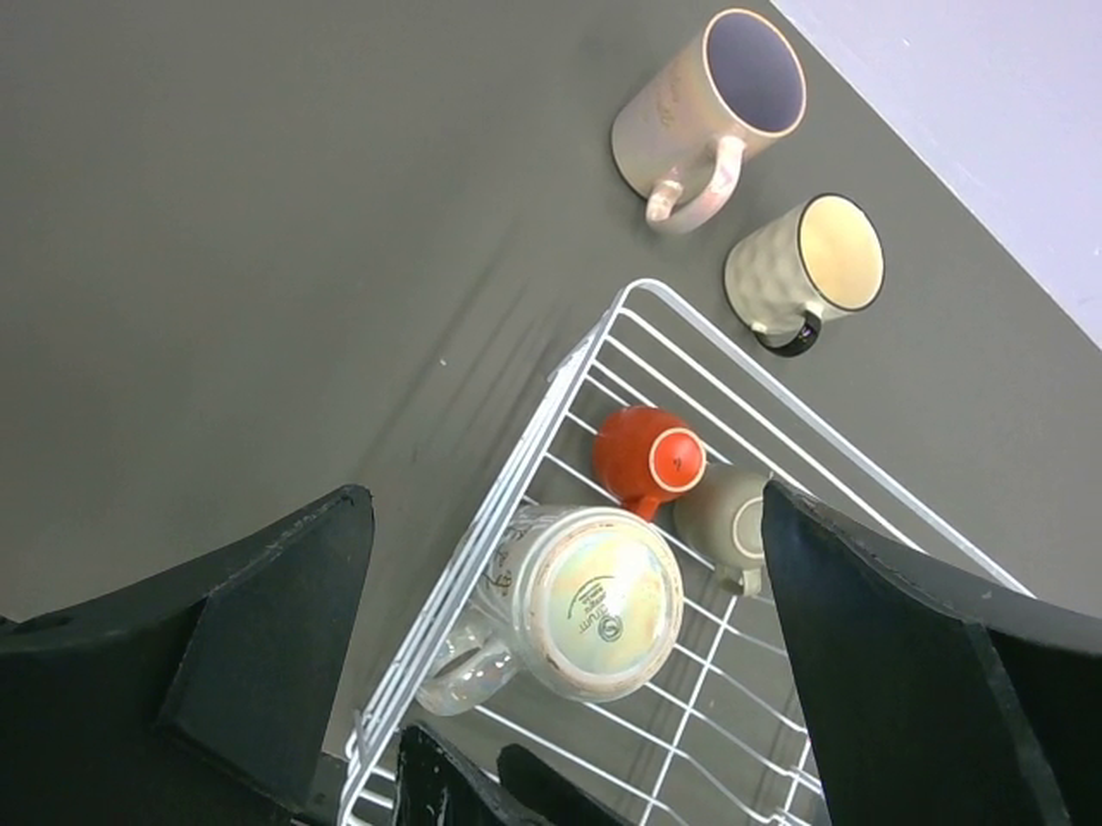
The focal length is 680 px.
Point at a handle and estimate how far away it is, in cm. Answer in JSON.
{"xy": [465, 687], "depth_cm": 29.4}
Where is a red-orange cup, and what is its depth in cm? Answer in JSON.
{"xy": [648, 456], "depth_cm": 39.2}
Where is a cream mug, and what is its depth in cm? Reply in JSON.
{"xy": [736, 59], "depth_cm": 44.7}
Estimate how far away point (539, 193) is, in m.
0.474
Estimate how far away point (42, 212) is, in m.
0.342
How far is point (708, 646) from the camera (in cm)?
48.2
